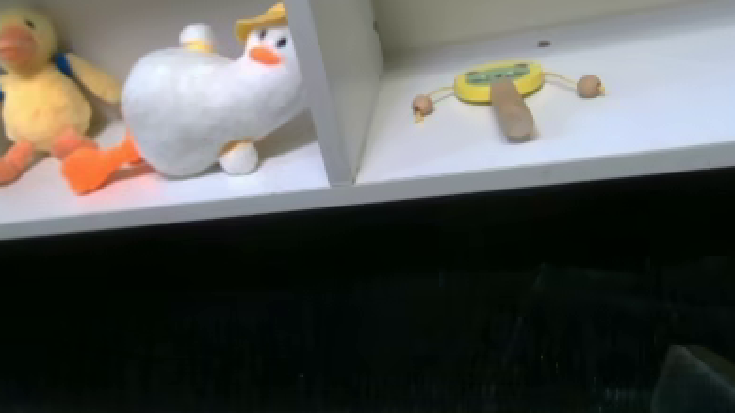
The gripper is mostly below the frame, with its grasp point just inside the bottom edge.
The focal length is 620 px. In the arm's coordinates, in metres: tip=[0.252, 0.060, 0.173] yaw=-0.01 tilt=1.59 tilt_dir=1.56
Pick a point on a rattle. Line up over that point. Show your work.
Rattle: pixel (496, 85)
Where the gripper would land: below the image
Offset right in the image ≈ 0.103 m
Offset up in the image ≈ 0.277 m
Image right, in the arm's axes = (cos(yaw), sin(yaw)) = (cos(-0.01), sin(-0.01)) = (1.000, -0.010)
Image up, in the arm's axes = (-sin(yaw), cos(yaw)) = (0.010, 1.000)
Move = offset right * image right + offset up * image up = 0.103 * (1.000, -0.010) + 0.277 * (0.010, 1.000) = (0.106, 0.276) m
New position = tip + move = (0.252, 0.060) + (0.106, 0.276) = (0.358, 0.336) m
Length of the move = sqrt(0.106^2 + 0.276^2) = 0.296 m
Already lined up (within 0.02 m)? 0.296 >= 0.02, so no
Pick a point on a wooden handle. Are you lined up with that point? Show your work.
Wooden handle: pixel (517, 119)
Where the gripper would land: below the image
Offset right in the image ≈ 0.100 m
Offset up in the image ≈ 0.229 m
Image right, in the arm's axes = (cos(yaw), sin(yaw)) = (cos(-0.01), sin(-0.01)) = (1.000, -0.010)
Image up, in the arm's axes = (-sin(yaw), cos(yaw)) = (0.010, 1.000)
Move = offset right * image right + offset up * image up = 0.100 * (1.000, -0.010) + 0.229 * (0.010, 1.000) = (0.102, 0.228) m
New position = tip + move = (0.252, 0.060) + (0.102, 0.228) = (0.354, 0.288) m
Length of the move = sqrt(0.102^2 + 0.228^2) = 0.250 m
Lined up (within 0.02 m)? 0.250 >= 0.02, so no
